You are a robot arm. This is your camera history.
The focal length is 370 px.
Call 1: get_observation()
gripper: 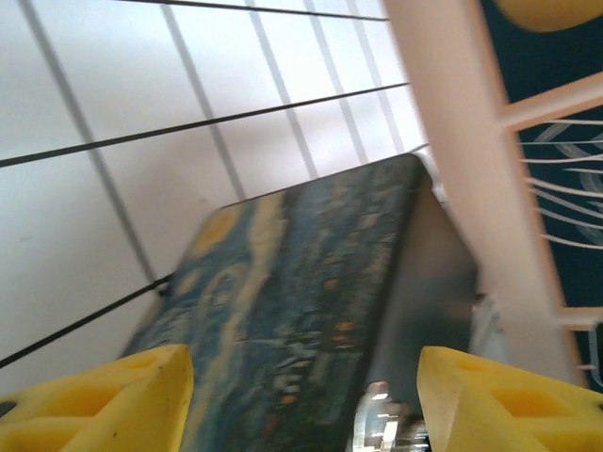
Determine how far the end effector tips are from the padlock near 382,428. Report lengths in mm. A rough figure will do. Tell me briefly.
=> Approximately 45 mm.
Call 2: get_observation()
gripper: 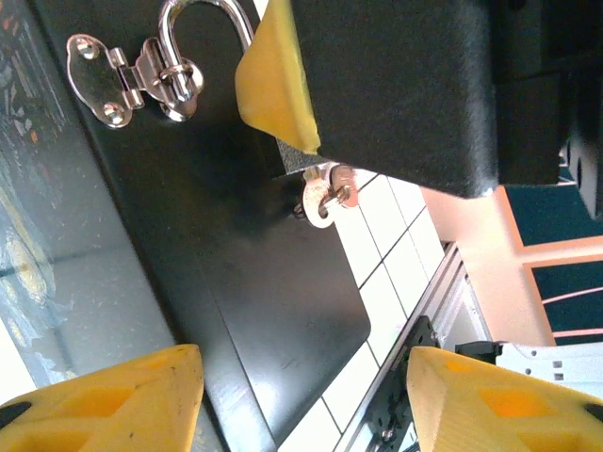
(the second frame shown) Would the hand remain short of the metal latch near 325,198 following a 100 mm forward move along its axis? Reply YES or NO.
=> NO.
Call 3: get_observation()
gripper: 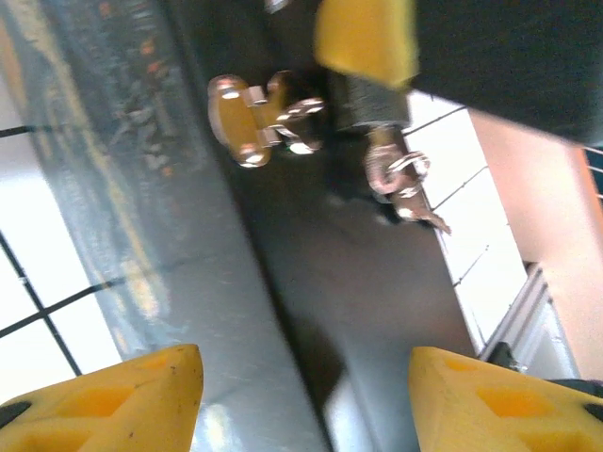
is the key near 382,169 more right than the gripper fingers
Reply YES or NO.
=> YES.
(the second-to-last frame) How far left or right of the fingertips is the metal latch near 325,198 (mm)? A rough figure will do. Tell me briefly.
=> 8 mm right, approximately.
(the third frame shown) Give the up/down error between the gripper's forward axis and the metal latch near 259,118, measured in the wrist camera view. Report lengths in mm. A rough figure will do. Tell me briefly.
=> About 55 mm up.
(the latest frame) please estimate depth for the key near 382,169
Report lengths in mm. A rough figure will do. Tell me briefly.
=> About 116 mm.
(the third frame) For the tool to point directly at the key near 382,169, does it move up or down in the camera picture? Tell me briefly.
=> Direction: up.
